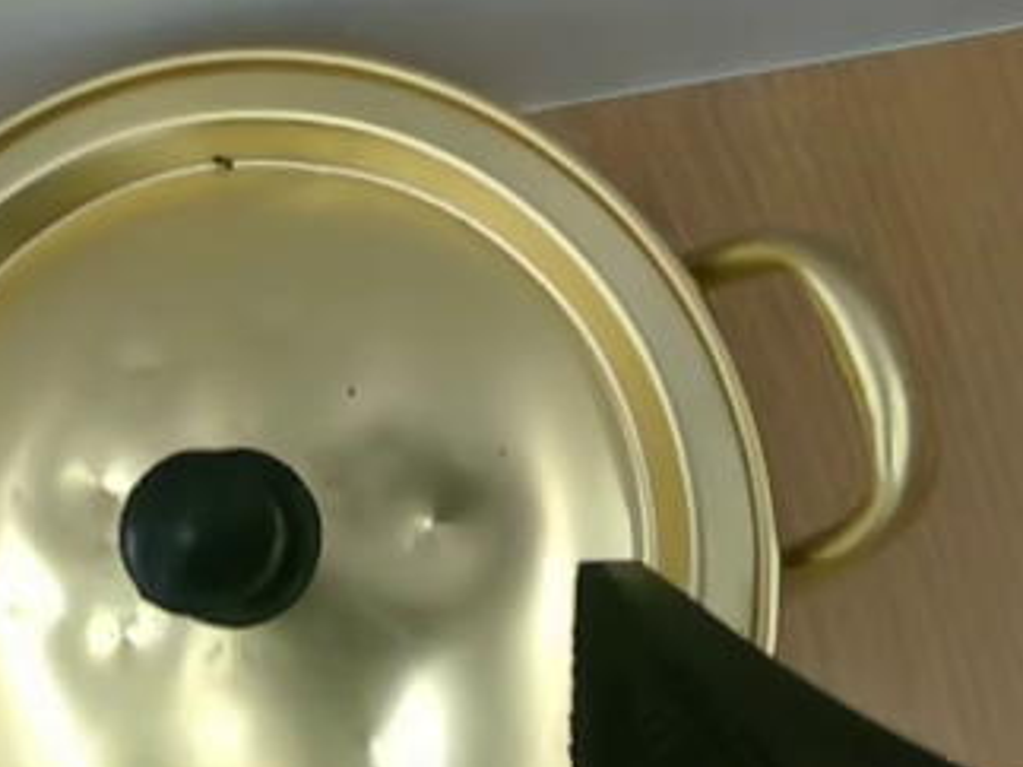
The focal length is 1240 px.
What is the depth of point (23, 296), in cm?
21.6
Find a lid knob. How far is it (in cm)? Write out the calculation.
Pixel: (223, 534)
Edge pixels: (121, 538), (318, 538)
Apparent size = 318 − 121 = 197 px
Actual size ≈ 3.0 cm
Distance from the camera = focal length × actual size ÷ apparent size = 1240 × 3.0 ÷ 197 = 18.9 cm
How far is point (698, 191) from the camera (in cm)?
27.9
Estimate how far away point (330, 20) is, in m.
0.232
